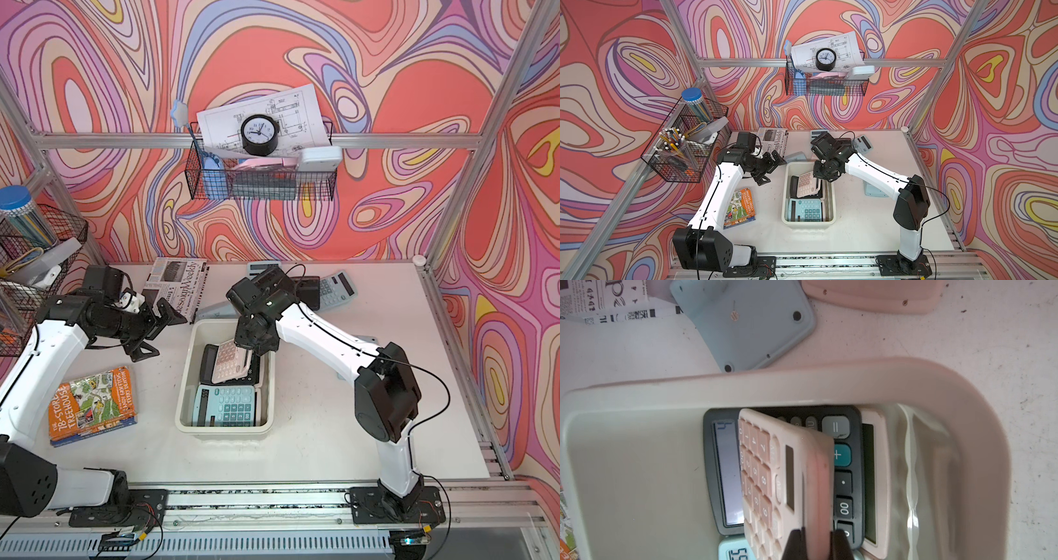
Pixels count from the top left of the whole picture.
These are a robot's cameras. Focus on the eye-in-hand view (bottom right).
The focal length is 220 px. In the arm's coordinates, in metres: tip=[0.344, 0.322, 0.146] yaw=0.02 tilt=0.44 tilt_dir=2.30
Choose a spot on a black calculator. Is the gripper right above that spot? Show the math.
Black calculator: at (844, 480)
Spot straight below the gripper: (823, 542)
Gap right in the image: about -0.008 m, ignoring height (the point only appears right of the landing spot because of the viewpoint)
Gap up in the image: about -0.008 m, ignoring height (the point only appears above the landing spot because of the viewpoint)
Image right, in the arm's axes = (cos(yaw), sin(yaw)) = (cos(0.02), sin(0.02)) = (1.000, 0.020)
Image up, in the arm's axes = (-sin(yaw), cos(yaw)) = (-0.020, 1.000)
Move = gap right * image right + gap up * image up = -0.008 * (1.000, 0.020) + (-0.008) * (-0.020, 1.000) = (-0.008, -0.008) m
Target = tip + move = (0.344, 0.322) + (-0.008, -0.008) = (0.336, 0.314) m
Distance to move = sqrt((-0.008)^2 + (-0.008)^2) = 0.011 m
Lined up (within 0.02 m)? 0.011 < 0.02, so yes
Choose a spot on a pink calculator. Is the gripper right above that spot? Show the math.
Pink calculator: at (787, 473)
Spot straight below the gripper: (823, 542)
Gap right in the image: about -0.021 m
Gap up in the image: about 0.024 m
Image right, in the arm's axes = (cos(yaw), sin(yaw)) = (cos(0.02), sin(0.02)) = (1.000, 0.020)
Image up, in the arm's axes = (-sin(yaw), cos(yaw)) = (-0.020, 1.000)
Move = gap right * image right + gap up * image up = -0.021 * (1.000, 0.020) + 0.024 * (-0.020, 1.000) = (-0.021, 0.024) m
Target = tip + move = (0.344, 0.322) + (-0.021, 0.024) = (0.323, 0.346) m
Distance to move = sqrt((-0.021)^2 + 0.024^2) = 0.032 m
Lined up (within 0.02 m)? 0.032 >= 0.02, so no
